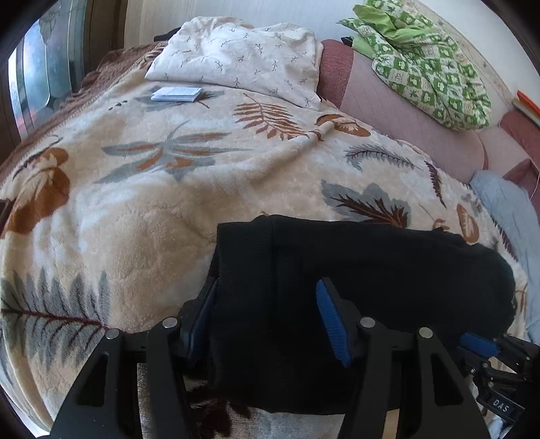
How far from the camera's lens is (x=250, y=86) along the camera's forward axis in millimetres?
345

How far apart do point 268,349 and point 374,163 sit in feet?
1.071

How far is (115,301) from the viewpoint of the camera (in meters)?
0.081

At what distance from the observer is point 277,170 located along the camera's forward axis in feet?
0.683

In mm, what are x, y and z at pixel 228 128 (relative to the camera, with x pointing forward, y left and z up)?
(250, 54, 131)

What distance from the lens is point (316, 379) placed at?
9.4 cm

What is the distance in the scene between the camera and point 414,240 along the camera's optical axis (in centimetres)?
16.7

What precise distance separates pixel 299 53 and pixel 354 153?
0.314 meters

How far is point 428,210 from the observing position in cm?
27.3

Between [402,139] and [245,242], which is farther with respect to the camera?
[402,139]

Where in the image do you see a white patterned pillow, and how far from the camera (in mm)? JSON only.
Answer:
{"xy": [243, 57], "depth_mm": 321}

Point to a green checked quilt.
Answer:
(432, 78)

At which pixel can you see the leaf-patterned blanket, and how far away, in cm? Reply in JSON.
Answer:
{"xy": [135, 220], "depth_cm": 10.6}

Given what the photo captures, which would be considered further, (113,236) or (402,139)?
(402,139)

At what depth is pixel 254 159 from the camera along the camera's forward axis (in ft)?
0.628

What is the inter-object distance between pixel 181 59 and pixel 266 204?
1.287ft

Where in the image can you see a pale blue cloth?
[506,209]

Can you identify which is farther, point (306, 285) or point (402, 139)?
point (402, 139)

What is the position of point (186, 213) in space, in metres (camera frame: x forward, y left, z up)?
(0.127, 0.054, 0.009)

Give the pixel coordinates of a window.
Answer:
(44, 74)

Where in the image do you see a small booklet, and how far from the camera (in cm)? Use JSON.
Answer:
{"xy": [177, 94], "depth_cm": 28.1}

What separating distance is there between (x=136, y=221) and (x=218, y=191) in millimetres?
67

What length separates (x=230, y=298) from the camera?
0.346 feet
